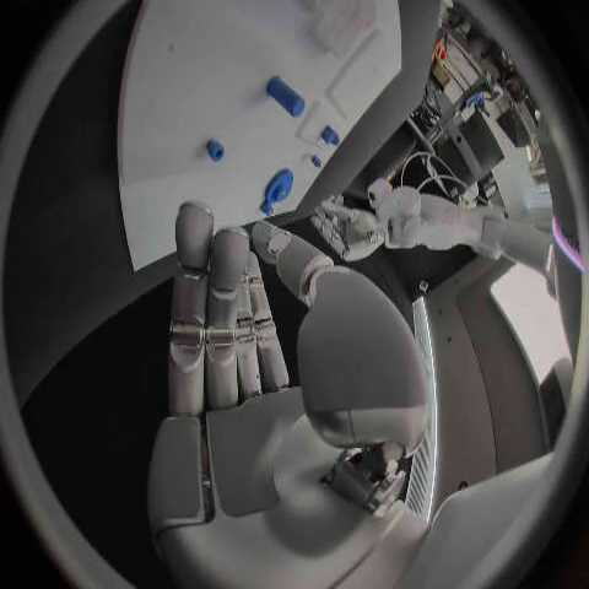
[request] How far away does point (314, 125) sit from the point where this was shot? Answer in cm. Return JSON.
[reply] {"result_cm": 20.2}
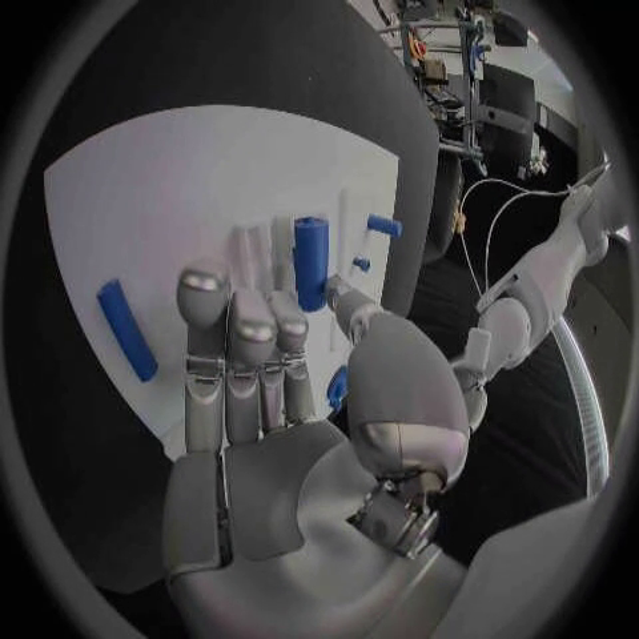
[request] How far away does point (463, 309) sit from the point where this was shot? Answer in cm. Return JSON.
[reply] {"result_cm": 146.2}
